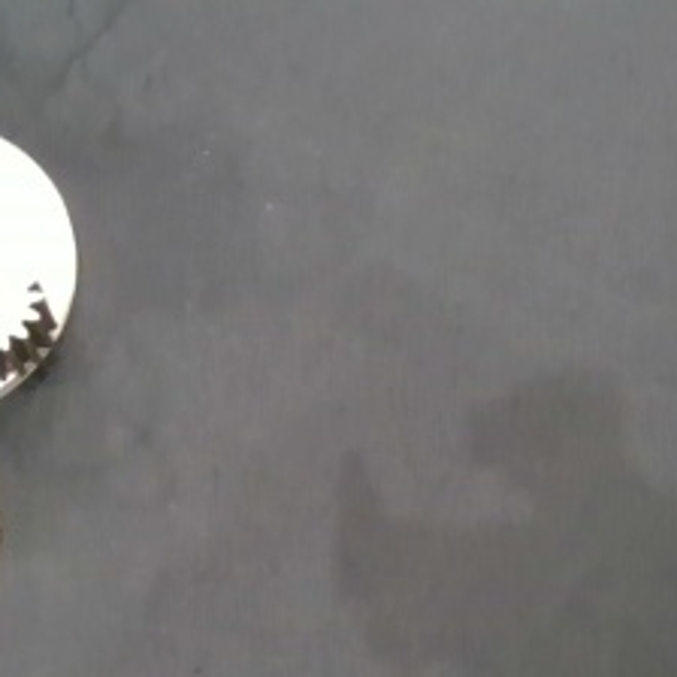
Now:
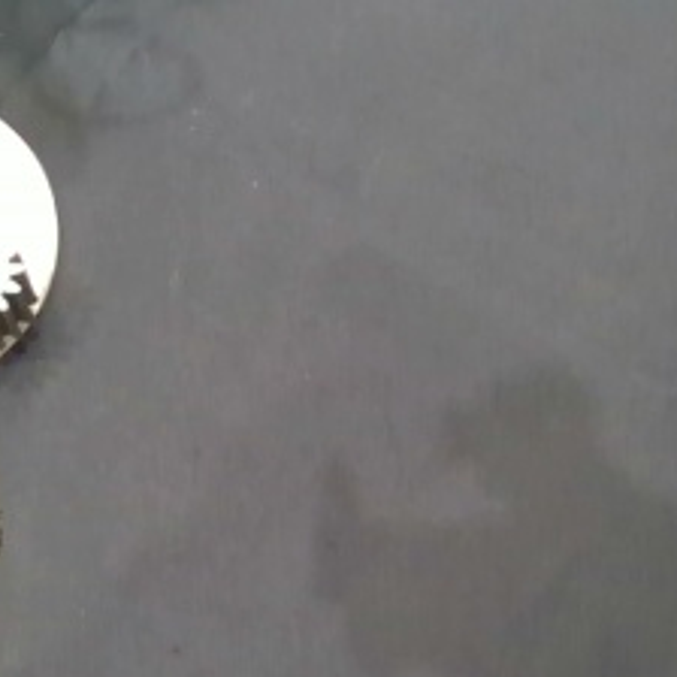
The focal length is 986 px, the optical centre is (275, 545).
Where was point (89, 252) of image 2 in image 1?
[107, 278]
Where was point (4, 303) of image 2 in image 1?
[24, 331]
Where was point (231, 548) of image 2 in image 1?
[251, 568]
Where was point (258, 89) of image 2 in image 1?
[271, 111]
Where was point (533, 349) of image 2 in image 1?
[549, 364]
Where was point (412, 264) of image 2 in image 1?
[427, 282]
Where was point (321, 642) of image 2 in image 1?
[342, 660]
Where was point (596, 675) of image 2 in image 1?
out of view
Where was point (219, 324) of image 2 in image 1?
[236, 346]
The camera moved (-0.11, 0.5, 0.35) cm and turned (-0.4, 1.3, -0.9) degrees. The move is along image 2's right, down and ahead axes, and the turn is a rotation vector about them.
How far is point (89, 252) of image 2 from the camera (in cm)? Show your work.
In image 1: (107, 278)
Lens distortion: small
With the camera's turn undone = (107, 278) rotated by (0.4, -1.3, 0.9) degrees = (88, 267)
Shift in y = 267 - 252 = 15 px
Pixels from centre = 267 - 545 = -278 px
Depth = (focal length * move down - pixels from centre * move ahead) / shift = (986 * 0.5 - (-278) * 0.35) / 15 = (493 - (-97.3)) / 15 = 590.3 / 15 = 39.4 cm
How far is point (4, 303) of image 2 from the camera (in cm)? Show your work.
In image 1: (24, 331)
Lens distortion: small
With the camera's turn undone = (24, 331) rotated by (0.4, -1.3, 0.9) degrees = (3, 318)
Shift in y = 318 - 303 = 15 px
Pixels from centre = 318 - 545 = -227 px
Depth = (focal length * move down - pixels from centre * move ahead) / shift = (986 * 0.5 - (-227) * 0.35) / 15 = (493 - (-79.45)) / 15 = 572.45 / 15 = 38.2 cm
